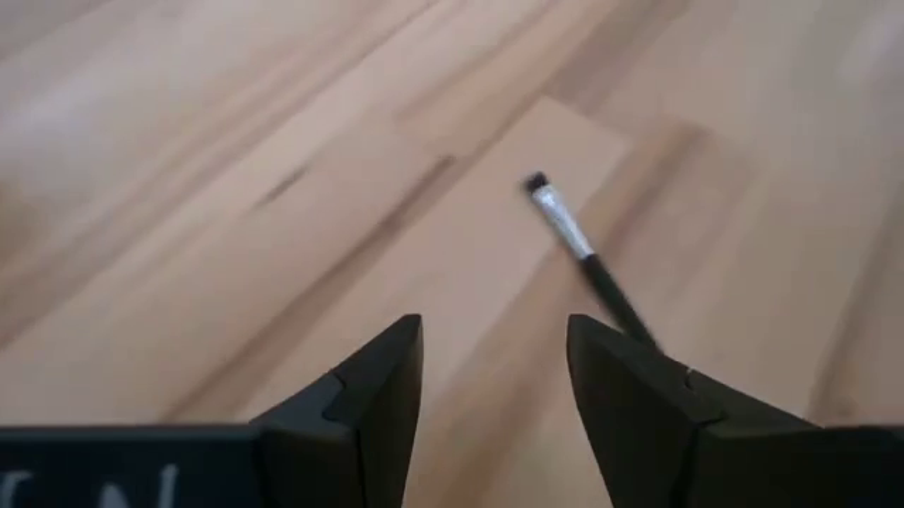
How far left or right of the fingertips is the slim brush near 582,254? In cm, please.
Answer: Roughly 3 centimetres to the right for the slim brush near 582,254.
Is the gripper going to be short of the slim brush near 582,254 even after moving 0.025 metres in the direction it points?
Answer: Yep
